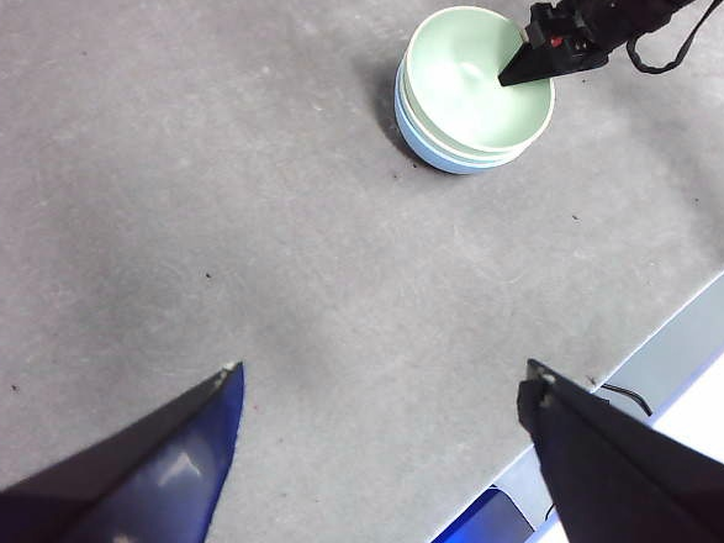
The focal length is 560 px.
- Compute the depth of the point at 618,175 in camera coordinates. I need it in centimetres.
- 59.1 cm
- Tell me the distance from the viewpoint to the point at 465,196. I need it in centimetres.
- 53.4 cm
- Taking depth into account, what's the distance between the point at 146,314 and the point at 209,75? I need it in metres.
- 0.241 m
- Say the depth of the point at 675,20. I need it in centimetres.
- 73.3 cm
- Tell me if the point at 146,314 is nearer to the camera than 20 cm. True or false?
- false
